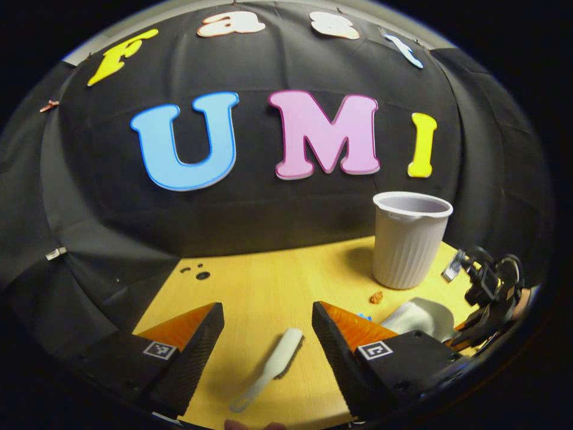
Next, the distance between the desk @ (252,286) and pixel (196,201).
[a] 8.4 inches
[b] 12.3 inches
[c] 26.6 inches
[d] 18.1 inches
Answer: b
Next, the distance between pixel (262,218) and pixel (276,103).
[a] 23.5 inches
[b] 66.7 inches
[c] 13.9 inches
[d] 39.6 inches
Answer: c
Next, the distance between pixel (162,107) and pixel (287,130).
[a] 6.1 inches
[b] 12.9 inches
Answer: b
Next, the distance between pixel (202,100) and pixel (250,218).
[a] 6.7 inches
[b] 15.2 inches
[c] 22.9 inches
[d] 10.1 inches
Answer: b
